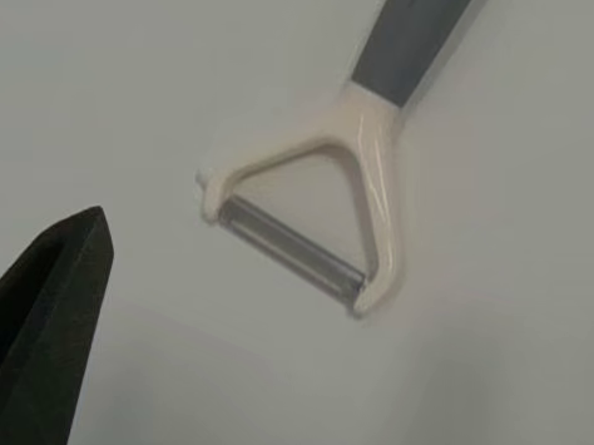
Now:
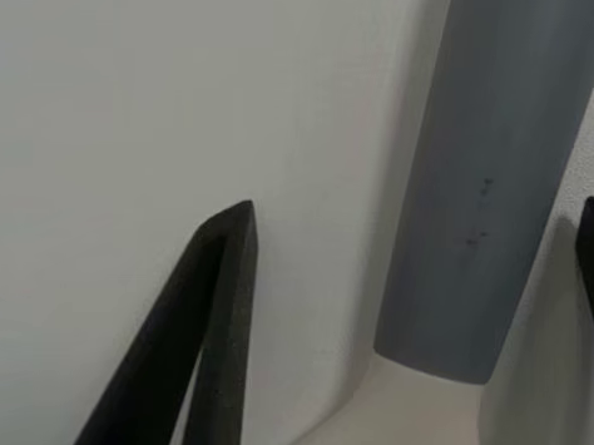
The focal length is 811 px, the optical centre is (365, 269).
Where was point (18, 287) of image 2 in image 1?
[202, 23]
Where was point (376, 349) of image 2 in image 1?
[355, 81]
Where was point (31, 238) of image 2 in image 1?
[214, 0]
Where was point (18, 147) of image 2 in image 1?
out of view
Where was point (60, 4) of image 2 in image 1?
out of view
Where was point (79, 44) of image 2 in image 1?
out of view
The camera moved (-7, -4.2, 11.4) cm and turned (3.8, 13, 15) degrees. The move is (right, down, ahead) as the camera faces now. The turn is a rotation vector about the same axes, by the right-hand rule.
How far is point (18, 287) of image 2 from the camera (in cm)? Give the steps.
Match in image 1: (202, 23)
Lens distortion: small
Corrected for the turn = (202, 23) rotated by (-3.8, -13, -15) degrees = (-53, 141)
Disparity in y = 141 − 287 = -146 px
Pixels from centre = 141 − 269 = -128 px
Depth = (focal length × move down − pixels from centre × move ahead) ÷ disparity = (811 × (-4.2) − (-128) × 11.4) ÷ (-146) = (-3406.2 − (-1459.2)) ÷ (-146) = -1947 ÷ (-146) = 13.3 cm
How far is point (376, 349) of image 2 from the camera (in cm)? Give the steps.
Match in image 1: (355, 81)
Lens distortion: small
Corrected for the turn = (355, 81) rotated by (-3.8, -13, -15) degrees = (127, 164)
Disparity in x = 127 − 376 = -249 px
Pixels from centre = 127 − 365 = -238 px
Depth = (focal length × move right − pixels from centre × move ahead) ÷ disparity = (811 × (-7) − (-238) × 11.4) ÷ (-249) = (-5677 − (-2713.2)) ÷ (-249) = -2963.8 ÷ (-249) = 11.9 cm
